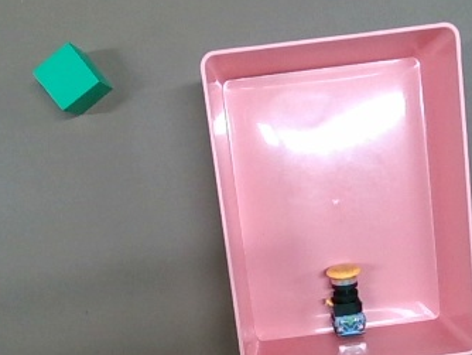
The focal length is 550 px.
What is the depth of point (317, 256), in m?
0.638
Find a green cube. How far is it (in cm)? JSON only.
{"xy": [69, 75], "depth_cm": 55.1}
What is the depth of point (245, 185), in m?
0.622
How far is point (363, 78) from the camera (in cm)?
60.0
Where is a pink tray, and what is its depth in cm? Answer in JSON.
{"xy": [339, 132], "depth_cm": 61.1}
